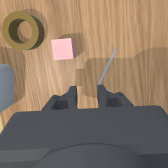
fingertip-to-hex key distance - 0.052 m
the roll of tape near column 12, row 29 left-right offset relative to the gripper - left by 0.100 m
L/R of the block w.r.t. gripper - left
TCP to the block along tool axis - 0.034 m
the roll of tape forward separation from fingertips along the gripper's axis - 0.063 m
